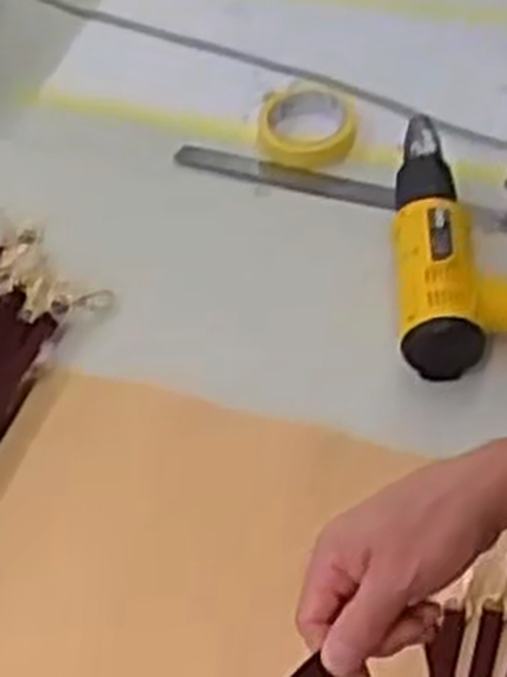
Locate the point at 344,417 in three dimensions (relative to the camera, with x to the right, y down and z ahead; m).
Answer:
(0.076, 0.066, 1.005)

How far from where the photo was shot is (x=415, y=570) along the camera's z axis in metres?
0.560

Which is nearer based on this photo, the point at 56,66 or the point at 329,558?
the point at 329,558

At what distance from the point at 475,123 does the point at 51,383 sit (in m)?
0.518

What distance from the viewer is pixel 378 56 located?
1339 mm

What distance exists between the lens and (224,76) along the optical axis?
1.328 m

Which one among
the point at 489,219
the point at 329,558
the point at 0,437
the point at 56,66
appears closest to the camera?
the point at 329,558

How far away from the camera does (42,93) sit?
1338 millimetres

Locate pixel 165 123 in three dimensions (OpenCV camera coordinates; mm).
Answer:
(-95, -229, 1306)

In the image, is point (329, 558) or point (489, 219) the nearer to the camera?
point (329, 558)

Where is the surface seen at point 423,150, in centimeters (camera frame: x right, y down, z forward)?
(15.2, -16.7, 109.8)

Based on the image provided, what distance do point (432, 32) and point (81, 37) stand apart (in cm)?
38.7

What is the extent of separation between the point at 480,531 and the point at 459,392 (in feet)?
1.441

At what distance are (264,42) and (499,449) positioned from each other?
2.813ft

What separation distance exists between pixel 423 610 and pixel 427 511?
5.3cm

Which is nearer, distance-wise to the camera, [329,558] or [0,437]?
[329,558]

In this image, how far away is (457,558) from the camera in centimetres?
56.3

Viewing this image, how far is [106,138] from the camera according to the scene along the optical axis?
1287 millimetres

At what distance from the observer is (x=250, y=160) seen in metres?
1.230

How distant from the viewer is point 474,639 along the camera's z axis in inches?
33.91

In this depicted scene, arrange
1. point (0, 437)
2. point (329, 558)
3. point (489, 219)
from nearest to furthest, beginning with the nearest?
point (329, 558) → point (0, 437) → point (489, 219)

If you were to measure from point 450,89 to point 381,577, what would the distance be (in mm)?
797

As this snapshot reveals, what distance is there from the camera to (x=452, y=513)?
1.850 ft
